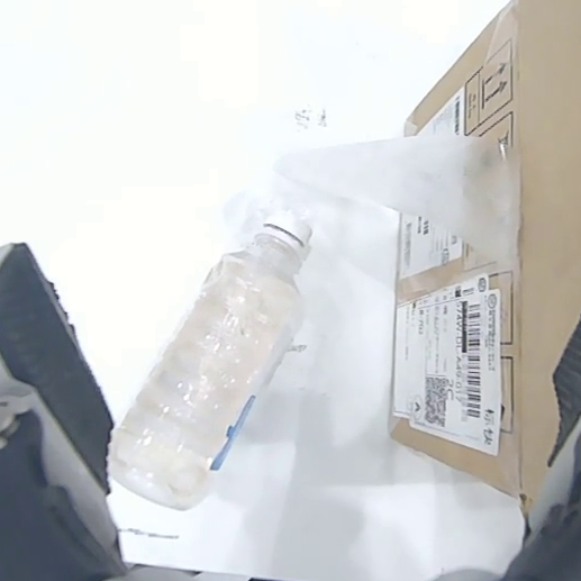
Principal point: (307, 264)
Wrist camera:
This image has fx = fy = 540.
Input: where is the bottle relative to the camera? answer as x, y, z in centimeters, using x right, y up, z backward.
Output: (-7.1, -8.0, -31.1)
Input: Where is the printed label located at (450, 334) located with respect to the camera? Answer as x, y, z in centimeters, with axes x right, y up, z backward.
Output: (7.0, -3.8, -28.4)
